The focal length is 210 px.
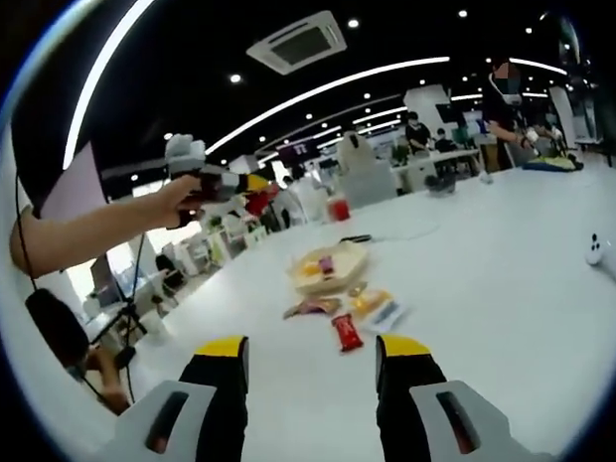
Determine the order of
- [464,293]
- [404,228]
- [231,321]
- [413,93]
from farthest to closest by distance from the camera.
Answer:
[413,93] → [404,228] → [231,321] → [464,293]

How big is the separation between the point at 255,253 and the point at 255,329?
0.640m

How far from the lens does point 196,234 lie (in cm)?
443.7

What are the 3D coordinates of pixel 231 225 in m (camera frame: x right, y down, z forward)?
(-1.354, -0.113, 3.590)

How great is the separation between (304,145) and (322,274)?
2.866m

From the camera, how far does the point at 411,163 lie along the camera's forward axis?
261.6 cm

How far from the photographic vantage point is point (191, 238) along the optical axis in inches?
170.54

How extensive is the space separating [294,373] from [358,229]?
61.1cm

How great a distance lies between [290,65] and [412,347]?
2891mm

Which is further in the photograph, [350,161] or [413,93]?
[413,93]

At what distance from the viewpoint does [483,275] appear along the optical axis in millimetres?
267

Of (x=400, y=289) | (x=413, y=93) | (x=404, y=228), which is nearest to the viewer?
(x=400, y=289)

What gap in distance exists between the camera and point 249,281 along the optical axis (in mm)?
676

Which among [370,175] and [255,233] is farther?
[370,175]

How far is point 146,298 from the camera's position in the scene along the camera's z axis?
5.577ft

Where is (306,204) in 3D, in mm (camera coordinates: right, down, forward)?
(-8, -136, 1061)

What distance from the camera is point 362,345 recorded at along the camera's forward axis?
263 mm

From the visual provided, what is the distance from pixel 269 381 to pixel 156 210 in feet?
1.009

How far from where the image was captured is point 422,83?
13.035 feet

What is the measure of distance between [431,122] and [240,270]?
18.361ft

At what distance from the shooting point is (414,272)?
0.379 m

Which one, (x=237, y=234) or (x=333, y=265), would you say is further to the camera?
(x=237, y=234)

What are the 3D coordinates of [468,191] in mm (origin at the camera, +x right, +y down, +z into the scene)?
(680, -178, 695)
